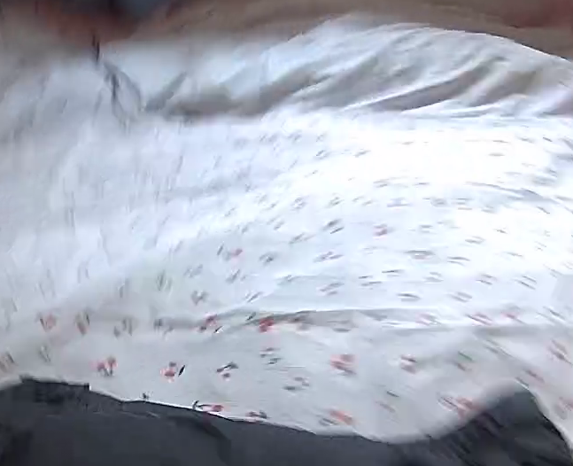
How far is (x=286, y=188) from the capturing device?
555mm

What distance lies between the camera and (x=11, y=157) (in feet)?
2.243

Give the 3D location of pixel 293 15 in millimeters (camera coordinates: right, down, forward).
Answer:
(35, -383, 924)

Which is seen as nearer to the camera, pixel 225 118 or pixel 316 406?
pixel 316 406

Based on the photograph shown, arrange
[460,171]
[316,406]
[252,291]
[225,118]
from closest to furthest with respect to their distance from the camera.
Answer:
[316,406] < [252,291] < [460,171] < [225,118]

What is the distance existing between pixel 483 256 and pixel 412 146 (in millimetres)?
221

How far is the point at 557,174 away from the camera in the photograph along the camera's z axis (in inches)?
21.80

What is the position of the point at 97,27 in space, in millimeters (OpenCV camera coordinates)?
(-319, -398, 945)

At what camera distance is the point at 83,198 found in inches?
22.18

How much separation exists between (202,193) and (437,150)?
10.84 inches

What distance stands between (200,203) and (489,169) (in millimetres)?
314

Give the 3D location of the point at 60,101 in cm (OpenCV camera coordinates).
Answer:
(-32.0, -20.9, 76.3)

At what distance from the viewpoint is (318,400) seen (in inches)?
12.78

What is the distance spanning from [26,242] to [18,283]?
72 mm

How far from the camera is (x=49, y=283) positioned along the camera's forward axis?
0.435m

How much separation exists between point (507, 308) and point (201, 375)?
0.756ft

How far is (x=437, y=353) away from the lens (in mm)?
356

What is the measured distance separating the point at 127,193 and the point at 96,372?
0.261 meters

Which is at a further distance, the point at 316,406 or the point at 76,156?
the point at 76,156

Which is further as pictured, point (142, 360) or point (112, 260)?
point (112, 260)

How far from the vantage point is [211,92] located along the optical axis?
752 mm

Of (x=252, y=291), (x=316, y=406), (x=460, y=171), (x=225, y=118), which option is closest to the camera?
(x=316, y=406)

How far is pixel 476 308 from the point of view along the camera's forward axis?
0.391 metres
